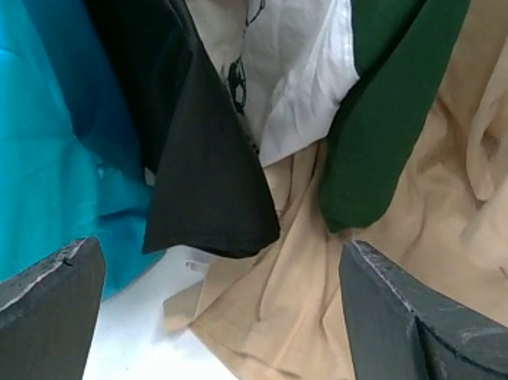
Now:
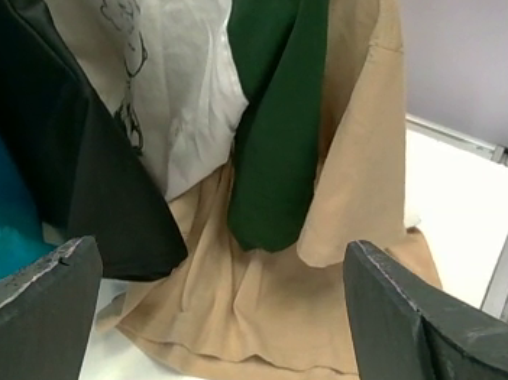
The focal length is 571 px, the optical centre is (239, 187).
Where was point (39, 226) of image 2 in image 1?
[142, 169]
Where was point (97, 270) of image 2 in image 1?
on the gripper
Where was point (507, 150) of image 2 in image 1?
out of view
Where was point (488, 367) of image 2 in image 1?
on the gripper
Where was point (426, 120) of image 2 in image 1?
out of view
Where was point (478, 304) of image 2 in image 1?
out of view
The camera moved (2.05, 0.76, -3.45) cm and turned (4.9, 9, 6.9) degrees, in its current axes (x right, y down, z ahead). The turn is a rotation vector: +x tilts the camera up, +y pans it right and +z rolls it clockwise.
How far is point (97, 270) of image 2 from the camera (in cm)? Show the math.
In image 1: it moves with the camera, so can't triangulate
Estimated depth ≈ 15.6 cm
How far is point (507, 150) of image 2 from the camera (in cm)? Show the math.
In image 1: out of view, so can't triangulate
Estimated depth ≈ 76.2 cm
